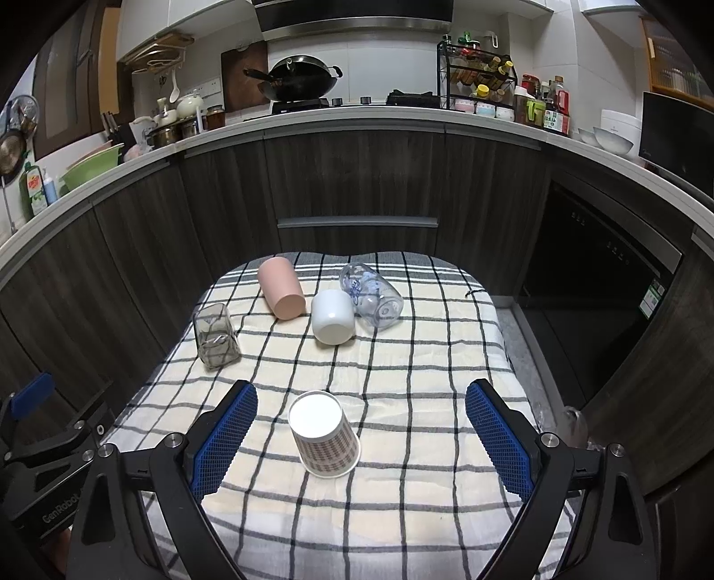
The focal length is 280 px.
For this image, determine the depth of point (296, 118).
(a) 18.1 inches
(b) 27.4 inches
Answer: (b)
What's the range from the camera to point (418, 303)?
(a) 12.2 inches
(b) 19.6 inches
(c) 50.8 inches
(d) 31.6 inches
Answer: (b)
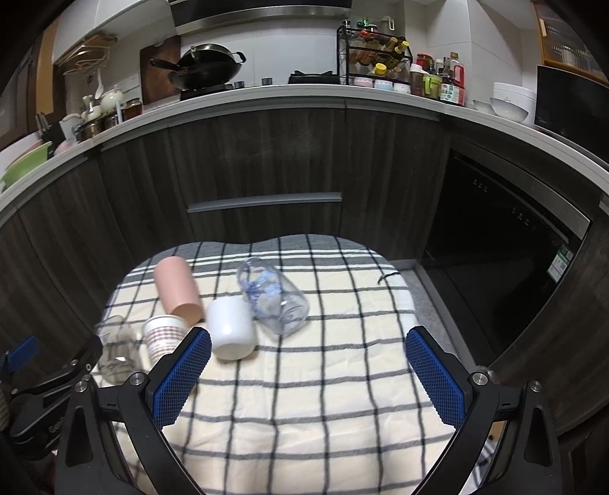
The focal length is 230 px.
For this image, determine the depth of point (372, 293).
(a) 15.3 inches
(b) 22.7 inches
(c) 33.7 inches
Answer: (a)
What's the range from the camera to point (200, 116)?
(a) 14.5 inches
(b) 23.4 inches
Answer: (b)
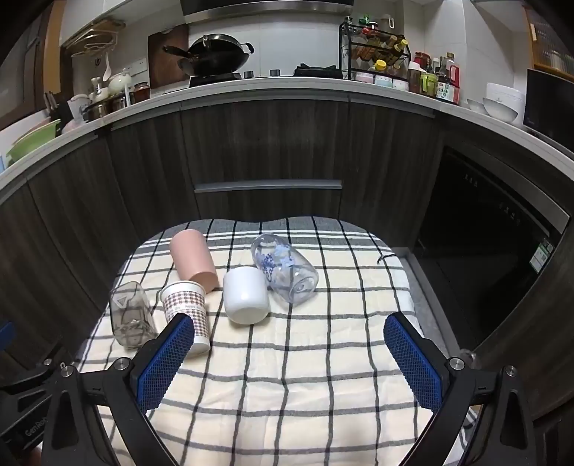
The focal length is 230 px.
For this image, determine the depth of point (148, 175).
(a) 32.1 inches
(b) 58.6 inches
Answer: (a)
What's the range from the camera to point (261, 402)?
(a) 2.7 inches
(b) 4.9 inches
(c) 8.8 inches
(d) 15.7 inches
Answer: (c)
